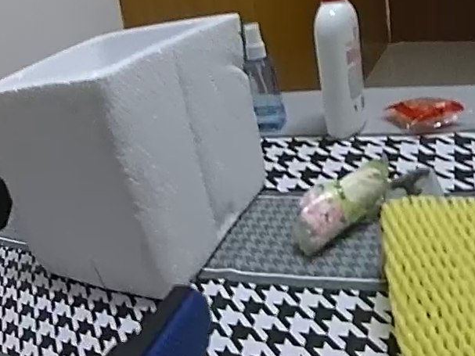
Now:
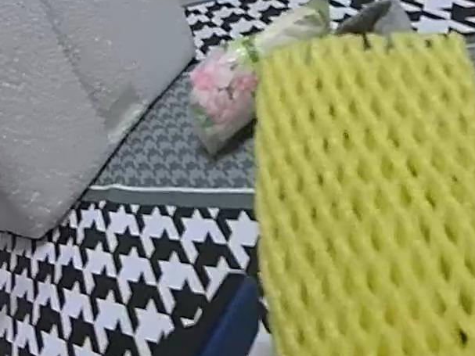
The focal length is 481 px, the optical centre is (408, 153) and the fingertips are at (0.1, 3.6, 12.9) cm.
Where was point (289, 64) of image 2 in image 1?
[400, 210]
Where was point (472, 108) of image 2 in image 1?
out of view
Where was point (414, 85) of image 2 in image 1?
[462, 223]
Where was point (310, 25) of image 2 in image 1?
[375, 179]
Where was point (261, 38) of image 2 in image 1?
[345, 185]
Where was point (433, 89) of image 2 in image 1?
[471, 226]
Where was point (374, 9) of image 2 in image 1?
[414, 172]
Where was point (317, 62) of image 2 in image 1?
[416, 211]
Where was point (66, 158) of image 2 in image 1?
[195, 245]
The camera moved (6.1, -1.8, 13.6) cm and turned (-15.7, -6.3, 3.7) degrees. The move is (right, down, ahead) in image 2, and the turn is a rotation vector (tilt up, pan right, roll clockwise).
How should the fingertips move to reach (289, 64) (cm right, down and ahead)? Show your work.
In image 1: (400, 210)
Lens distortion: small
Without the rotation = (400, 210) rotated by (15.7, 6.3, -3.7) degrees = (453, 76)
Shift in x = 453 - 289 = 164 px
Pixels from centre = 453 - 408 = 45 px
Depth = (focal length * move right - pixels from centre * move ahead) / shift = (481 * 6.1 - 45 * 13.6) / 164 = (2934.1 - 612) / 164 = 2322.1 / 164 = 14.2 cm
Right of the camera = (x - centre x) * depth / focal length = (289 - 408) * 14.2 / 481 = -3.5 cm
Down from the camera = (y - centre y) * depth / focal length = (64 - 153) * 14.2 / 481 = -2.6 cm
From the fingertips = (right, down, depth) - fingertips = (-3.5, -2.6, 14.2) - (0.1, 3.6, 12.9) = (-3.6, -6.2, 1.3) cm
Is that point where the fingertips would close? no
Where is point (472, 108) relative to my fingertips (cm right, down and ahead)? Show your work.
In image 1: out of view, so can't triangulate
Depth ~ 13.6 cm
Right of the camera = (x - centre x) * depth / focal length = (472 - 408) * 13.6 / 481 = 1.8 cm
Down from the camera = (y - centre y) * depth / focal length = (108 - 153) * 13.6 / 481 = -1.3 cm
From the fingertips = (right, down, depth) - fingertips = (1.8, -1.3, 13.6) - (0.1, 3.6, 12.9) = (1.7, -4.9, 0.7) cm
Is that point where the fingertips would close? no
